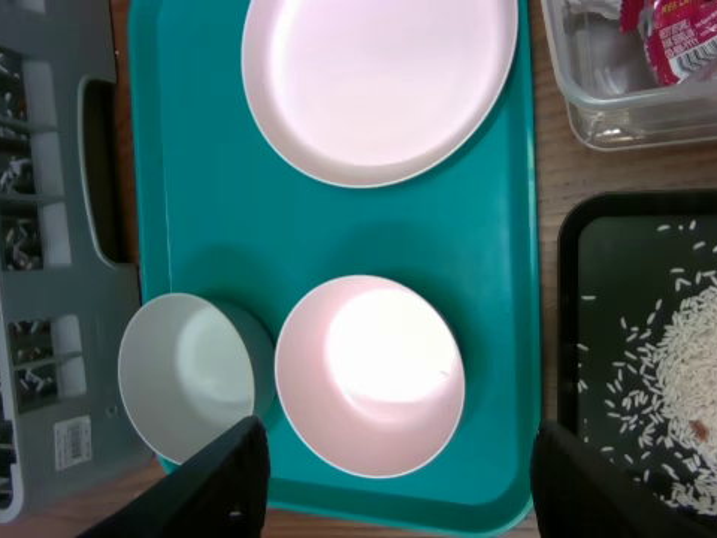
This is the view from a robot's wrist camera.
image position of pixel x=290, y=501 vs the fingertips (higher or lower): lower
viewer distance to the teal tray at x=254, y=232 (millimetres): 361
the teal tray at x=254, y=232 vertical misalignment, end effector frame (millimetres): 56 down
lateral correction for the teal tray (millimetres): 108 to the left
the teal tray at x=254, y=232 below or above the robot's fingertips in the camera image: above
